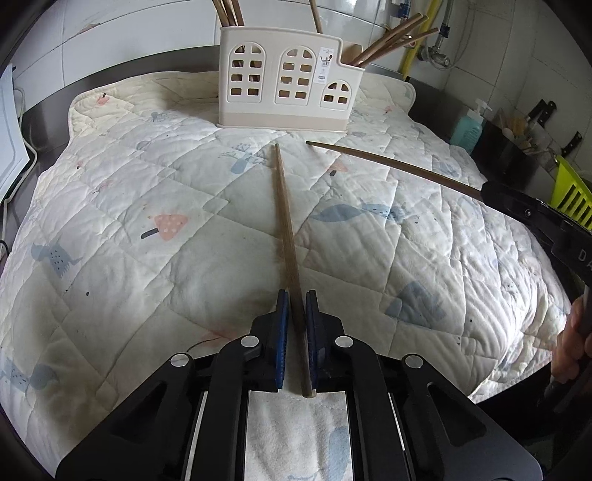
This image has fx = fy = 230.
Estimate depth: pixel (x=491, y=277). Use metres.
Estimated at 0.168 m.
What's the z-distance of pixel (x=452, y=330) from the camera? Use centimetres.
Approximately 12.9 cm.
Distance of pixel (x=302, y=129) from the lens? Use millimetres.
It's 290 mm away.
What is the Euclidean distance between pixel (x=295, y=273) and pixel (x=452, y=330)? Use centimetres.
It's about 12.4 cm.
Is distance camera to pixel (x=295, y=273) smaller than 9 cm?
Nope.
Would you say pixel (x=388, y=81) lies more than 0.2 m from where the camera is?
Yep.
